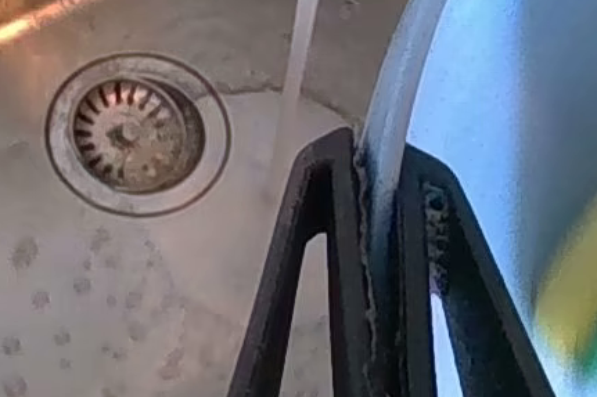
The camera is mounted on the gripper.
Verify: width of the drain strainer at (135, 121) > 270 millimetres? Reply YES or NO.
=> NO.
